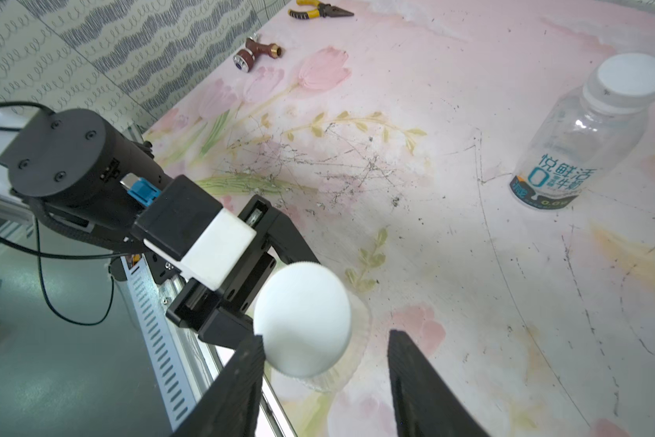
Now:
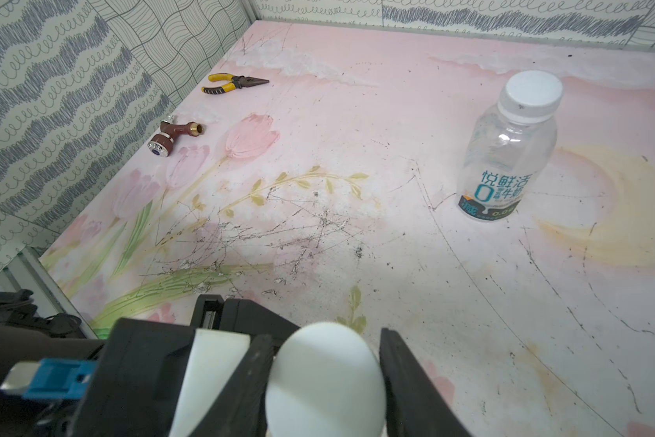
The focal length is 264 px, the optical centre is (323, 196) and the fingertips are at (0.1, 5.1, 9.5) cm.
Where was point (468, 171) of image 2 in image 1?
[532, 152]
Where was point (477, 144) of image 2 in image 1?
[549, 127]
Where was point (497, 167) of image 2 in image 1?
[560, 153]
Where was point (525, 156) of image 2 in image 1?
[602, 152]
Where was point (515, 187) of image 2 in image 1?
[573, 178]
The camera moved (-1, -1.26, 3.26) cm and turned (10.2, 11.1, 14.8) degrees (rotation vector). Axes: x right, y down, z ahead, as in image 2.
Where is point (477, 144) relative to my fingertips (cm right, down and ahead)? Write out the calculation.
Same point in image 1: (549, 127)
Lens distortion: small
Corrected for the turn = (549, 127) rotated by (-10.2, -11.1, -14.8) degrees = (451, 140)
Parallax in x = 451 - 477 = -26 px
Pixels from centre = 451 - 323 = 128 px
Depth = (focal length · move right - pixels from centre · move ahead) / parallax = (264 · (-1) - 128 · 3.26) / (-26) = (-264 - 417.28) / (-26) = -681.28 / (-26) = 26.2 cm
Right of the camera ≈ 15.3 cm
Down from the camera ≈ -4.8 cm
Offset = (right, down, depth) - fingertips = (15.3, -4.8, 26.2) - (0.1, 5.1, 9.5) = (15.2, -9.9, 16.7) cm
Would the fingertips close on that exact spot? no
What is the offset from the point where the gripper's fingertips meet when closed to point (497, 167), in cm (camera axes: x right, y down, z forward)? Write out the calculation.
Same point in image 1: (560, 153)
Lens distortion: small
Corrected for the turn = (560, 153) rotated by (-10.2, -11.1, -14.8) degrees = (466, 159)
Parallax in x = 466 - 497 = -31 px
Pixels from centre = 466 - 323 = 143 px
Depth = (focal length · move right - pixels from centre · move ahead) / parallax = (264 · (-1) - 143 · 3.26) / (-31) = (-264 - 466.18) / (-31) = -730.18 / (-31) = 23.6 cm
Right of the camera ≈ 15.6 cm
Down from the camera ≈ -2.4 cm
Offset = (right, down, depth) - fingertips = (15.6, -2.4, 23.6) - (0.1, 5.1, 9.5) = (15.5, -7.5, 14.1) cm
Would the fingertips close on that exact spot? no
